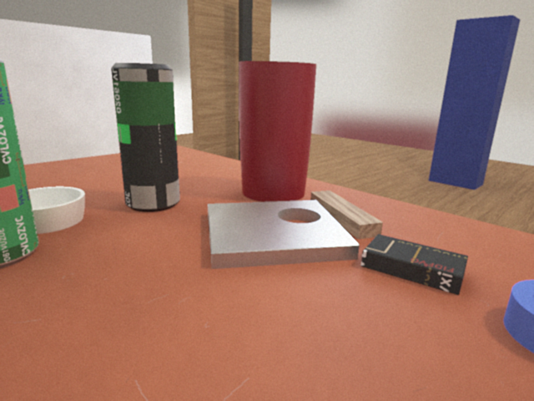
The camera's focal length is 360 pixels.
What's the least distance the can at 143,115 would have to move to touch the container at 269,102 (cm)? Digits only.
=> 7
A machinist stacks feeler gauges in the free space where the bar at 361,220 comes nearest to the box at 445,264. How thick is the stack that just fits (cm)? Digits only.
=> 2
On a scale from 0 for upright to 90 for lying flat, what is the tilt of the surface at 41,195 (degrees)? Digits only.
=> 7
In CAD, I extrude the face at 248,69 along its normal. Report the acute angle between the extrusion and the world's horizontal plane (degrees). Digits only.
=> 0
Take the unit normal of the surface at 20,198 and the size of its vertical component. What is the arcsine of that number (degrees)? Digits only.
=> 0
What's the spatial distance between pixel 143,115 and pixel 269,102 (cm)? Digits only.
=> 12
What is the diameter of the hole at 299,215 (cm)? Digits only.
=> 4
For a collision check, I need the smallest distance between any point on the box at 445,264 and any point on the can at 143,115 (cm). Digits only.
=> 19
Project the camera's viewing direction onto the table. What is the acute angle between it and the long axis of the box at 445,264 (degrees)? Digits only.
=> 58
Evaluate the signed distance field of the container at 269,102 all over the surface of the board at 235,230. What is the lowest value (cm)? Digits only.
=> 3
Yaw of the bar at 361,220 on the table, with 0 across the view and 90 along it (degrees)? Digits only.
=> 71
